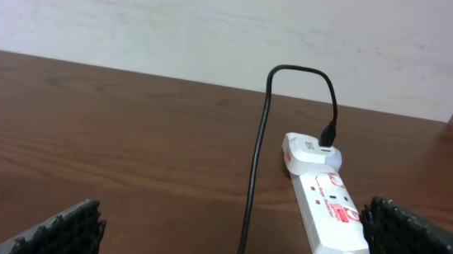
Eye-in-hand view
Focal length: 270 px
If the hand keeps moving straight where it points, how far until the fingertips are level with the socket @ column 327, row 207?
Around 16.2 centimetres to go.
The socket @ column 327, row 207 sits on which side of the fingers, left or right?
Right!
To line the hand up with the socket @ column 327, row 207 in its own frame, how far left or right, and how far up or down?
It's 11.2 centimetres to the right and 13.3 centimetres down.
